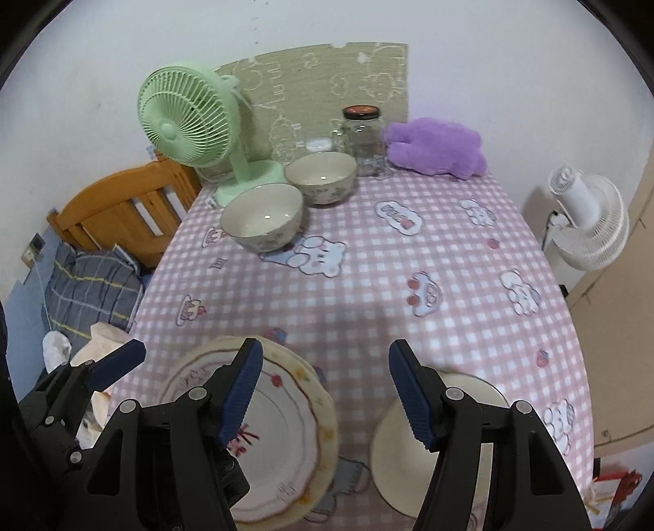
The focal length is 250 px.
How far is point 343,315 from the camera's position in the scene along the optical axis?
30.5 cm

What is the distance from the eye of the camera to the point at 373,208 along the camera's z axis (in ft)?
1.378

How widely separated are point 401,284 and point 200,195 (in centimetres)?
50.0

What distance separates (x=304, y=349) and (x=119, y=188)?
0.786 m

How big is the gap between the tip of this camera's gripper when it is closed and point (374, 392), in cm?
15.2

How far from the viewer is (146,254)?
0.829 m

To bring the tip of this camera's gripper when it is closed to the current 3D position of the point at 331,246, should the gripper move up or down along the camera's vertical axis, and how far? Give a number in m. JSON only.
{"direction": "up", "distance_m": 0.087}

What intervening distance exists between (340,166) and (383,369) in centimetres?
34.6

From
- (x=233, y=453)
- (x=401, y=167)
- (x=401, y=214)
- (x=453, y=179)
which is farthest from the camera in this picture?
(x=401, y=167)

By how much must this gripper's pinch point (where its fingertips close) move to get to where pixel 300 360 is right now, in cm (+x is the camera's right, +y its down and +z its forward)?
(-2.6, 4.2, 11.0)

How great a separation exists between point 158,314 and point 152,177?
462 millimetres

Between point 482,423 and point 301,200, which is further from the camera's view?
point 301,200

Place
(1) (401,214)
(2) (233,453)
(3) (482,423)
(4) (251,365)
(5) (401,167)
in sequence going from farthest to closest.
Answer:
1. (5) (401,167)
2. (1) (401,214)
3. (2) (233,453)
4. (4) (251,365)
5. (3) (482,423)

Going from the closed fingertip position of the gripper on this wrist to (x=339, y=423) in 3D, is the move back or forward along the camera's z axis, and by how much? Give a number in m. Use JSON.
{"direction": "forward", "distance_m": 0.101}

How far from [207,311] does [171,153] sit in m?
0.284

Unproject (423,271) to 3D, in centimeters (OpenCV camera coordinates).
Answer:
(13.5, -1.2, 32.9)

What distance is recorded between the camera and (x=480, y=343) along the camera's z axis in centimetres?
25.6

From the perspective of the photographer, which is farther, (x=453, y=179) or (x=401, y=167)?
(x=401, y=167)

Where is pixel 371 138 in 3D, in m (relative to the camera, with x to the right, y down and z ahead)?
(0.088, -0.268, 0.417)

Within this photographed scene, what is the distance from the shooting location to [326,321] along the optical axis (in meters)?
0.304

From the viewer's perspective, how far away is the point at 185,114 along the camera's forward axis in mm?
268

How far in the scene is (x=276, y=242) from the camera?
33.7cm

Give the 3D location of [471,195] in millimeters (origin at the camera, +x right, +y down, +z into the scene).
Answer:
(291, -167, 417)

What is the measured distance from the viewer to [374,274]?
336mm

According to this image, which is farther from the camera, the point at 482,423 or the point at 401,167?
the point at 401,167

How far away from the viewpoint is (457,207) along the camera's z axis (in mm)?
400

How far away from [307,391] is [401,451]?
0.101 m
